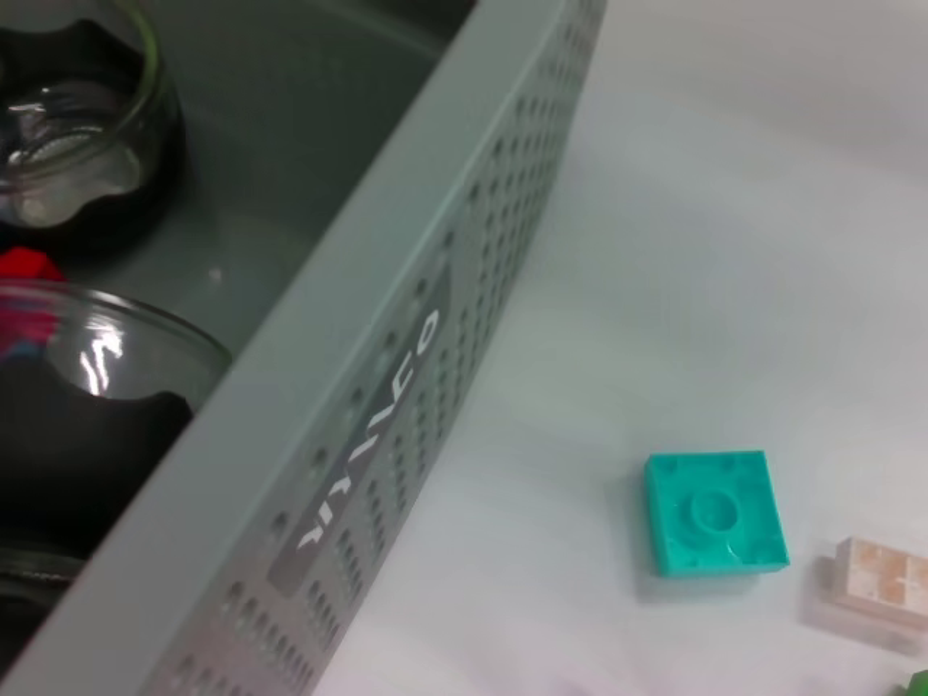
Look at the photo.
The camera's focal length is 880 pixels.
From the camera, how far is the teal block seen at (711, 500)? 0.239 m
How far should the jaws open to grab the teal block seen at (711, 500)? 0.033 m
